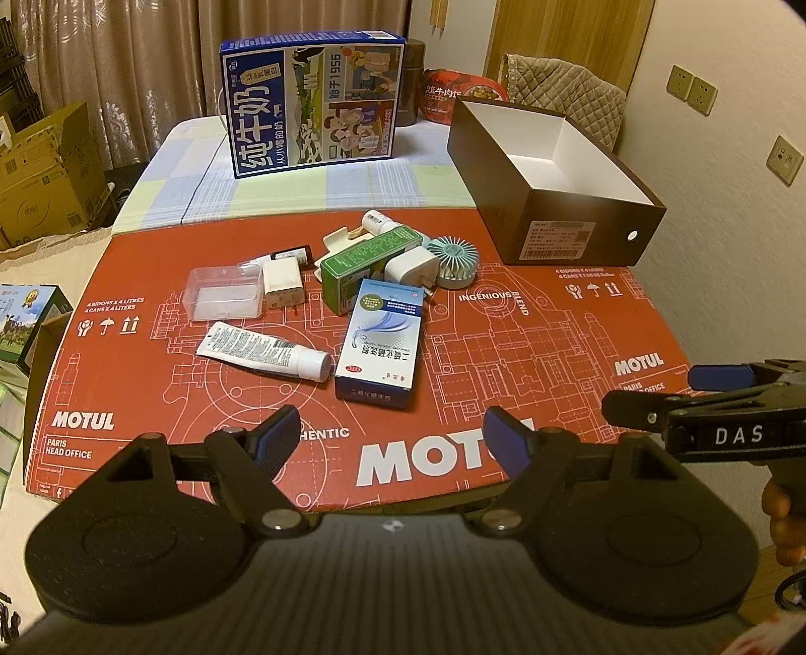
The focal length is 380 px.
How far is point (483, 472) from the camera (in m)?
0.295
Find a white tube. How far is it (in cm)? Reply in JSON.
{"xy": [265, 351], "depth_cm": 33.6}
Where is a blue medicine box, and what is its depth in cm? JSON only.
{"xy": [381, 345], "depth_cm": 32.3}
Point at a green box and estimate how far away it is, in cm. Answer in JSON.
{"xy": [371, 260], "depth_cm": 37.2}
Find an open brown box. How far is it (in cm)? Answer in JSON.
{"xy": [554, 182], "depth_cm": 64.5}
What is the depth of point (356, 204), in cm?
52.6
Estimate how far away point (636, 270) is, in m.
0.977
